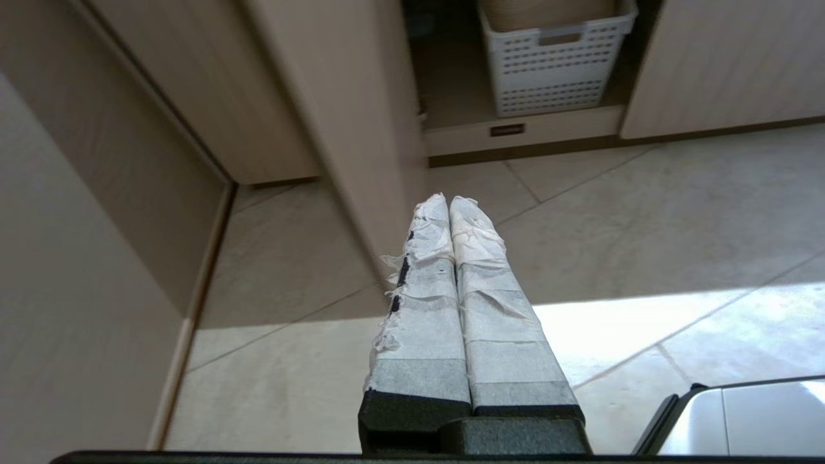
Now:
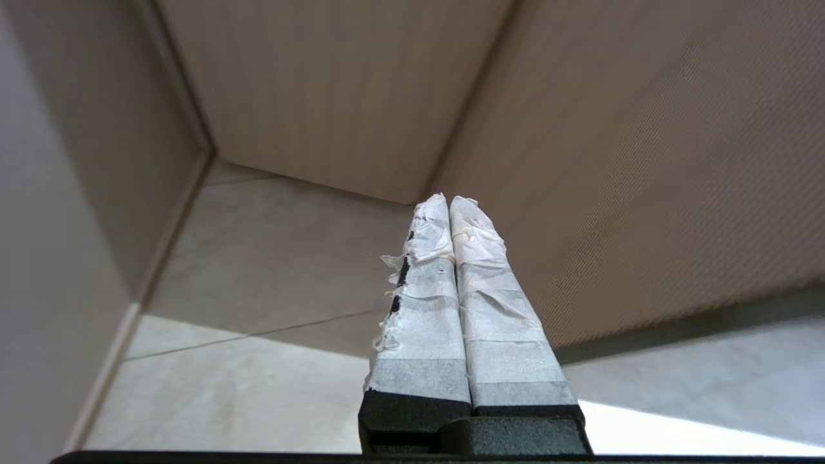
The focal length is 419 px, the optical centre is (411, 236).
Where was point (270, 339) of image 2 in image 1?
[309, 322]
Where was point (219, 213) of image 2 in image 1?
[248, 231]
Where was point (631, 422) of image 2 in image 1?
[745, 301]
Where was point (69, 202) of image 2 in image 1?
[85, 211]
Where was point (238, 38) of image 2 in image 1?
[184, 44]
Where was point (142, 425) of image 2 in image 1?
[208, 424]
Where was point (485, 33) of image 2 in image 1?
out of view
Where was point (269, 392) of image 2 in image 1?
[316, 369]
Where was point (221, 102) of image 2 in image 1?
[207, 120]
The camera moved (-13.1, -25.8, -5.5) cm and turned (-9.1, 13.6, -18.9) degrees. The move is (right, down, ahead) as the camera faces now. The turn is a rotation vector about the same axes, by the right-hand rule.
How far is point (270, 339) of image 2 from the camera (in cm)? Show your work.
Same point in image 1: (309, 322)
Lens distortion: small
With the camera's turn undone = (309, 322) rotated by (9.1, -13.6, 18.9) degrees = (185, 202)
Shift in y = 202 - 339 = -137 px
Pixels from centre = 202 - 236 = -34 px
Depth = (focal length × move down - pixels from centre × move ahead) / shift = (419 × (-25.8) - (-34) × (-5.5)) / (-137) = (-10810.2 - 187) / (-137) = -10997.2 / (-137) = 80.3 cm
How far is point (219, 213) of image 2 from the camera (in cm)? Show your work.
Same point in image 1: (248, 231)
Lens distortion: small
With the camera's turn undone = (248, 231) rotated by (9.1, -13.6, 18.9) degrees = (139, 80)
Shift in y = 80 - 213 = -133 px
Pixels from centre = 80 - 236 = -156 px
Depth = (focal length × move down - pixels from centre × move ahead) / shift = (419 × (-25.8) - (-156) × (-5.5)) / (-133) = (-10810.2 - 858) / (-133) = -11668.2 / (-133) = 87.7 cm
